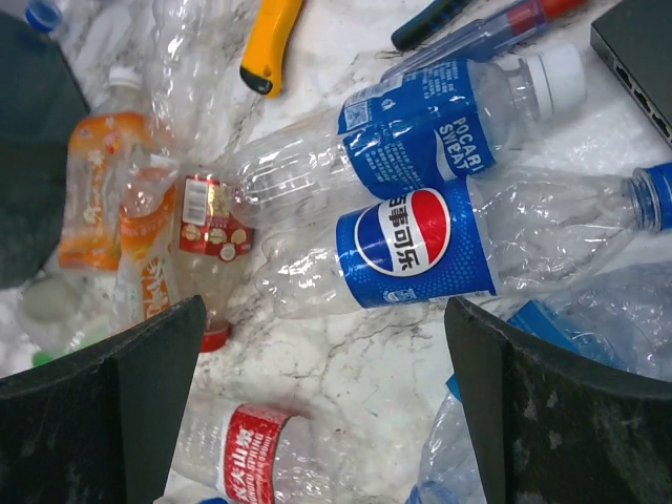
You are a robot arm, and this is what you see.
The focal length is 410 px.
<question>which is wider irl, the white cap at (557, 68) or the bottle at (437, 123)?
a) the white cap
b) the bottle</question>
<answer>b)</answer>
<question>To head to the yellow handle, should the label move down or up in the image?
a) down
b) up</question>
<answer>b)</answer>
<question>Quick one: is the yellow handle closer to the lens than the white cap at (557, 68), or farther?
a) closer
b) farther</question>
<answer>b)</answer>
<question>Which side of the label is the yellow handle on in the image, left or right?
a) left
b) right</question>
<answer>a)</answer>
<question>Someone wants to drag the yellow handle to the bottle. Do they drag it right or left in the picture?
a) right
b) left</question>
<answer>a)</answer>
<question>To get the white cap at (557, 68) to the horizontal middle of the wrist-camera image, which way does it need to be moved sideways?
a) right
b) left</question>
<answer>b)</answer>
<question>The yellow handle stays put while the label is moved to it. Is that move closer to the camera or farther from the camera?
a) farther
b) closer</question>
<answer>a)</answer>
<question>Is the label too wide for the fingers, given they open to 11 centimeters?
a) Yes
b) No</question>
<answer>b)</answer>
